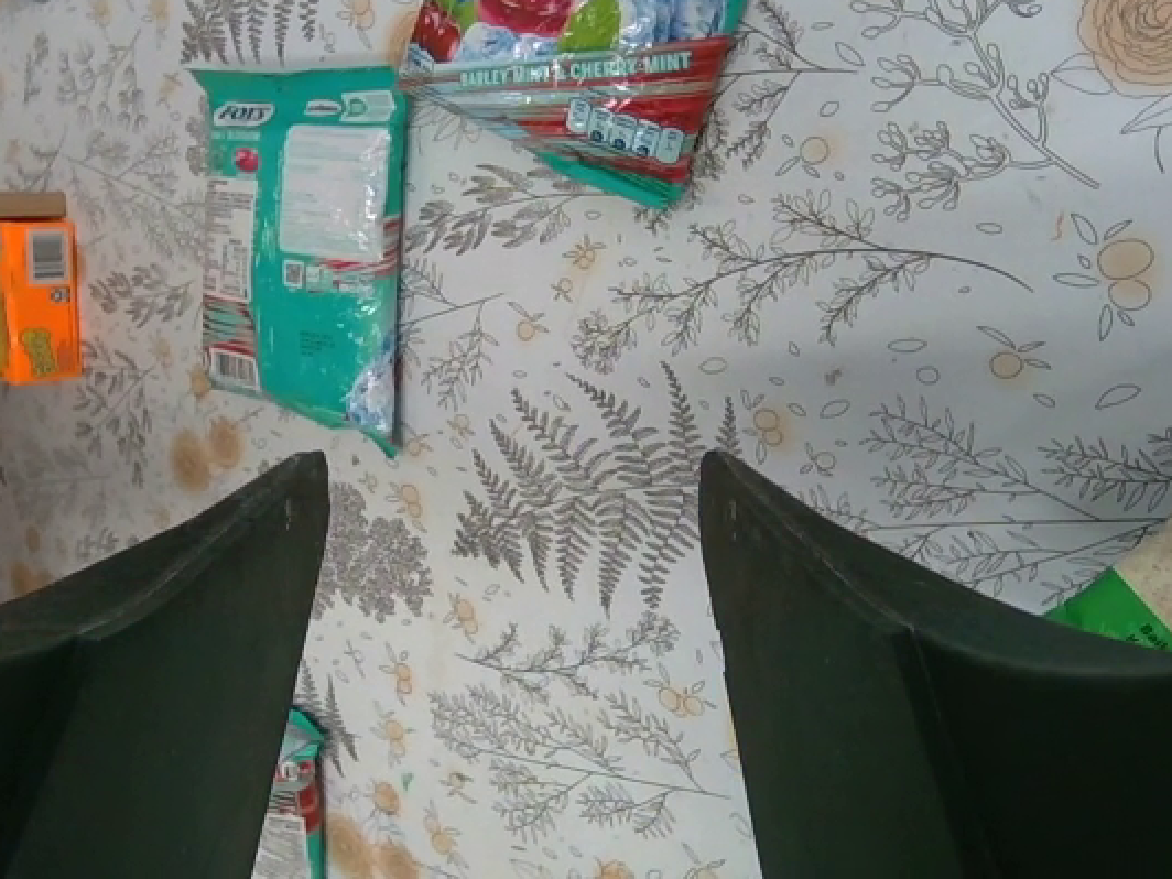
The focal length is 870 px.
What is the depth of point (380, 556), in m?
0.434
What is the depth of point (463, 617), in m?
0.407
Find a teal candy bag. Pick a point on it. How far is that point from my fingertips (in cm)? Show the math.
Where the fingertips would meet: pixel (510, 471), depth: about 14.9 cm
Teal candy bag: pixel (305, 142), depth: about 39.2 cm
Ahead = object depth - fingertip depth = 39.2 - 14.9 = 24.3 cm
Right of the fingertips: about -9.5 cm
Down from the fingertips: about -11.8 cm
Total distance = sqrt(ahead^2 + right^2 + down^2) = sqrt(24.3^2 + (-9.5)^2 + (-11.8)^2) = 28.6 cm
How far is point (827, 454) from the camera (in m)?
0.296
